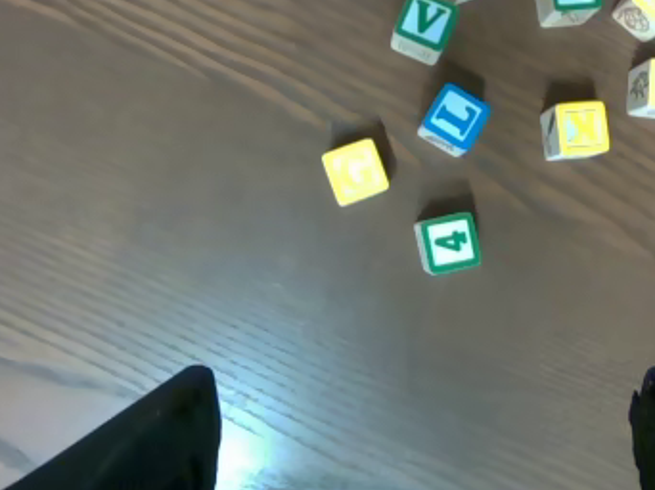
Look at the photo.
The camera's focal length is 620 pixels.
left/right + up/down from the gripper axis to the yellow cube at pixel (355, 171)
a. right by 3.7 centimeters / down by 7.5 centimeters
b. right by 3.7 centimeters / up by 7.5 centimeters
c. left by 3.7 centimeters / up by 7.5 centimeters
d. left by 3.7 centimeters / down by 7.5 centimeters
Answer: d. left by 3.7 centimeters / down by 7.5 centimeters
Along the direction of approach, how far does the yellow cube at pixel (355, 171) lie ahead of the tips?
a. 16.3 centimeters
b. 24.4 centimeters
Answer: b. 24.4 centimeters
